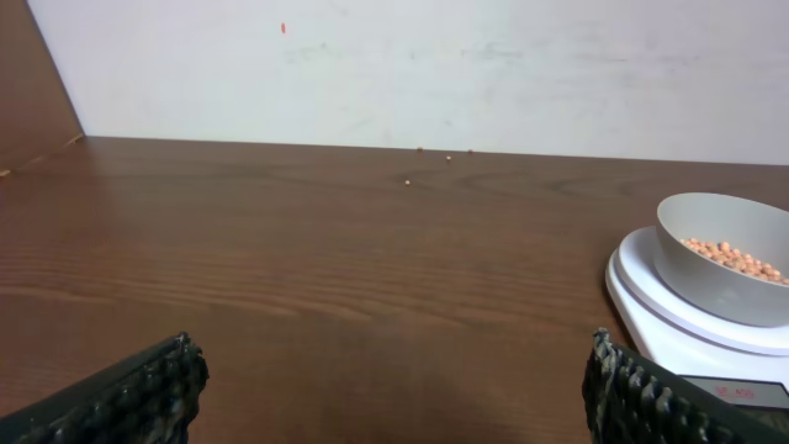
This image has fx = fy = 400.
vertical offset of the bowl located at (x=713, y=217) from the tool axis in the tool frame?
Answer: Down 7.0 cm.
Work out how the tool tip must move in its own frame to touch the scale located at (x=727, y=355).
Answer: Right 22.4 cm, down 12.7 cm and forward 13.1 cm.
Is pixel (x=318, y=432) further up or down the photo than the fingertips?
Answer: Down.
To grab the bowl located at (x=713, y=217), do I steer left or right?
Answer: Right.
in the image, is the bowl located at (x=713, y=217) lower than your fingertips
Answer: No.
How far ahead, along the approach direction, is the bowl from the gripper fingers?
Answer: ~23.0 cm.
